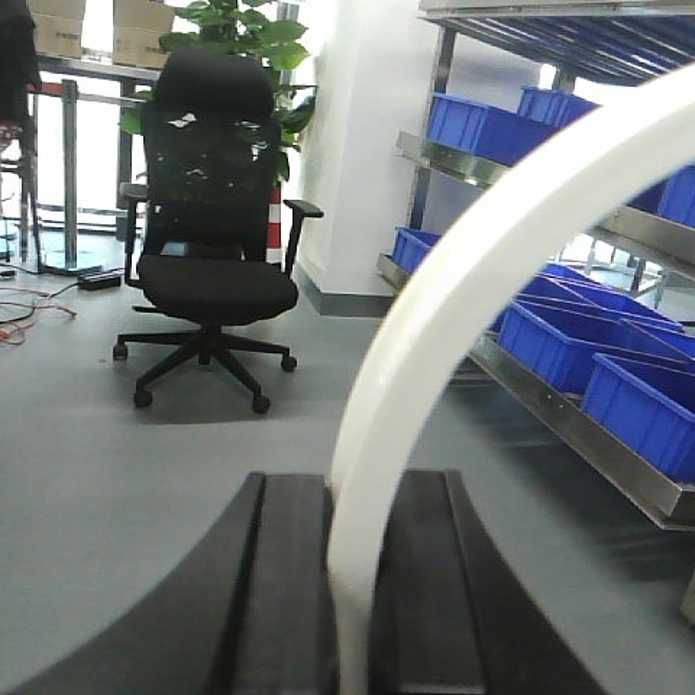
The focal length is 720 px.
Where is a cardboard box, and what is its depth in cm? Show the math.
Location: (139, 49)
Opposite edges: (115, 44), (162, 50)
Size in pixels = sqrt((162 - 115)**2 + (50 - 44)**2) = 47 px
Real size ~ 19.4 cm
Depth = focal length * real size / size in pixels = 720 * 19.4 / 47 = 297.2 cm
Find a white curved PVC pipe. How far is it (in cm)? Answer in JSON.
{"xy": [682, 115], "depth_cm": 7.6}
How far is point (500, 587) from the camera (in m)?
0.082
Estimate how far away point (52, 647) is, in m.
1.370
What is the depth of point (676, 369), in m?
1.949
